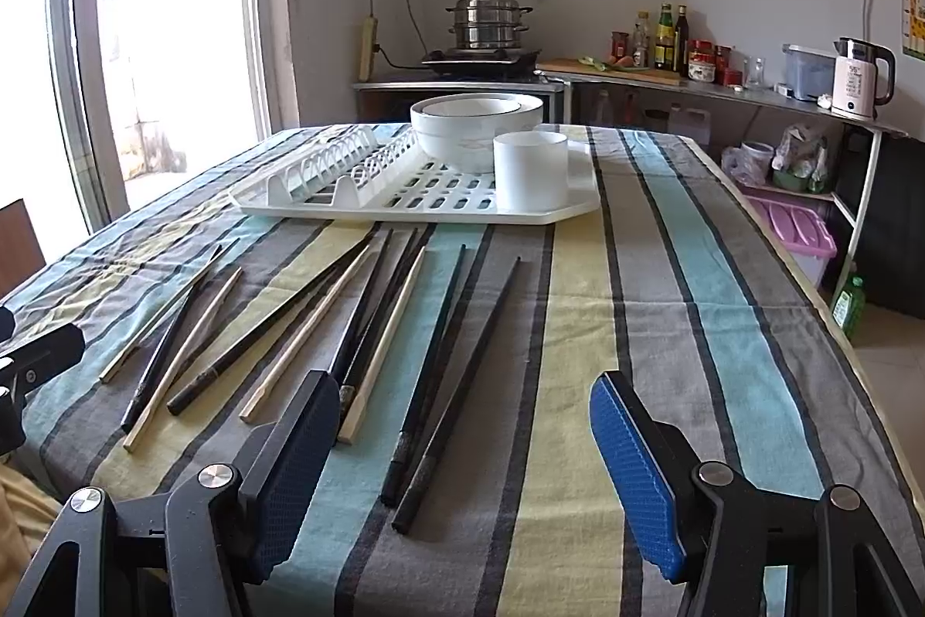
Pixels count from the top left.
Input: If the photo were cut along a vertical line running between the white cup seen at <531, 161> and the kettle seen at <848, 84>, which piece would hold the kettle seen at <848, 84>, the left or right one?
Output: right
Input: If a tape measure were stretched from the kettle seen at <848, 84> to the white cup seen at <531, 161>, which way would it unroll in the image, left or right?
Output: left
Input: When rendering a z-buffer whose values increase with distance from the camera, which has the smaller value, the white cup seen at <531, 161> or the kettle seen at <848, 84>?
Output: the white cup
